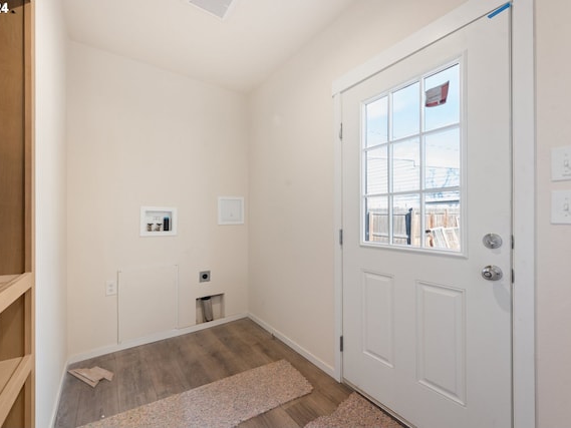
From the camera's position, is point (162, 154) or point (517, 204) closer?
point (517, 204)

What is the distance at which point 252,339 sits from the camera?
2.61m

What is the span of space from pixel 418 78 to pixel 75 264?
8.92ft

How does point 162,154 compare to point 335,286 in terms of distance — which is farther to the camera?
point 162,154

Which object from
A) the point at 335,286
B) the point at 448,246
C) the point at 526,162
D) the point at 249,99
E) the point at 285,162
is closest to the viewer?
the point at 526,162

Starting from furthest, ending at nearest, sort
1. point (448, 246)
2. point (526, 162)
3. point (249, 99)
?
point (249, 99)
point (448, 246)
point (526, 162)

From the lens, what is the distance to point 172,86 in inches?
106

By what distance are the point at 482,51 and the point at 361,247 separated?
3.74 feet

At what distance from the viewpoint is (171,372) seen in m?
2.08

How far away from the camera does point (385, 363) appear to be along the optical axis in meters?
1.66

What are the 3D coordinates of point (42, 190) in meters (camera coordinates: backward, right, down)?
(-1.28, -1.10, -0.10)

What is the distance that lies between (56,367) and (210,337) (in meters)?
1.19

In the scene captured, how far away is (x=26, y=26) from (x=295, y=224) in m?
1.88

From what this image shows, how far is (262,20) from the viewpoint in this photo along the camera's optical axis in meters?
2.02

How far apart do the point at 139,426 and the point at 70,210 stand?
64.0 inches

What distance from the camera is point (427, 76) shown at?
1.45 meters

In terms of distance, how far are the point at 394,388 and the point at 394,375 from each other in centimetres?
7

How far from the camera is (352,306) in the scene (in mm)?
1870

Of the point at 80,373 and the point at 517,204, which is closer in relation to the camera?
the point at 517,204

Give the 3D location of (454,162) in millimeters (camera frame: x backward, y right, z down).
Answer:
(-1365, 810, -245)

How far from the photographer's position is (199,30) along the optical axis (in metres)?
2.12

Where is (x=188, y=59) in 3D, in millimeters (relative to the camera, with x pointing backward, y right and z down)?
(-2504, -862, -1367)

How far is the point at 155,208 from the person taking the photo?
259 centimetres
